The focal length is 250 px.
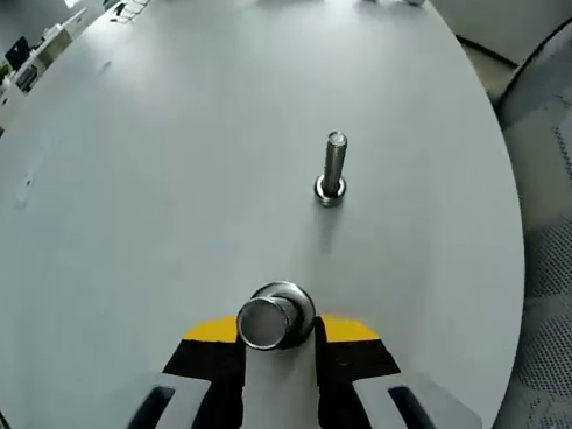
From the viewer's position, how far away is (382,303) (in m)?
0.135

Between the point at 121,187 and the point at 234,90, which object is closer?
the point at 121,187

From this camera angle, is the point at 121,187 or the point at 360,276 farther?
the point at 121,187

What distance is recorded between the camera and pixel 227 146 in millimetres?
185

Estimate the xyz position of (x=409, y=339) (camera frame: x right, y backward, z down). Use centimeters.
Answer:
(7.7, -12.5, 7.8)

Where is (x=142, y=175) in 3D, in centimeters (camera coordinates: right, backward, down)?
(-12.3, -18.5, -3.3)

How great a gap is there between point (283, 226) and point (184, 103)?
162 mm

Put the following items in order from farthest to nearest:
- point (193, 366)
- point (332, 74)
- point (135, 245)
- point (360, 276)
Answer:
point (332, 74) > point (135, 245) > point (360, 276) > point (193, 366)

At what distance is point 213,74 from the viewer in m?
0.225

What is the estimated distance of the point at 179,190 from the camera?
175mm

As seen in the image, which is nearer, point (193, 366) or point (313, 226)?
point (193, 366)

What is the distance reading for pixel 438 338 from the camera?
12.2 cm

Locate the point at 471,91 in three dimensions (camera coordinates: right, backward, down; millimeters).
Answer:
(209, -191, -134)

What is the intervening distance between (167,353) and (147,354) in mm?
18

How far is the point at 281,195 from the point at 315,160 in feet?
0.118

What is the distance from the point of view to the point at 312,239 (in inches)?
6.03

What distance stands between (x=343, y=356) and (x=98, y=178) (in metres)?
0.251

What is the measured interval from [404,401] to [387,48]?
1.020 ft

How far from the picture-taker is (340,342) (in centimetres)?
8.2

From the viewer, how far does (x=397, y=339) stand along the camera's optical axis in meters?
0.126

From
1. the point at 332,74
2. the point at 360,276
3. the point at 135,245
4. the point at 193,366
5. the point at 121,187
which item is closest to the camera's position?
the point at 193,366

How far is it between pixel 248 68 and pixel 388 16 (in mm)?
244

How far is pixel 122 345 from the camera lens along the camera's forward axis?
0.135 meters
